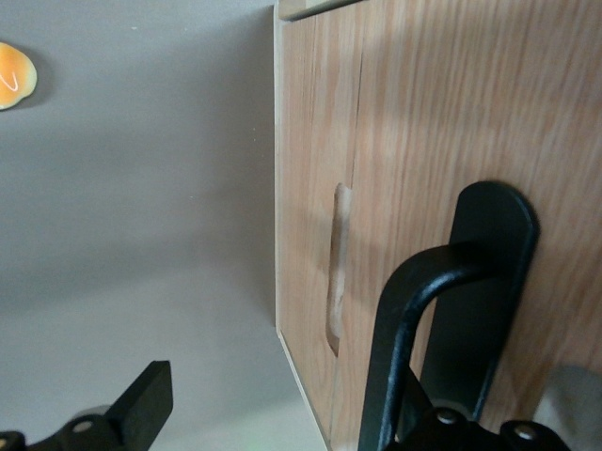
* **the top drawer near (470, 113) sideways correction:** right by 6.4 centimeters
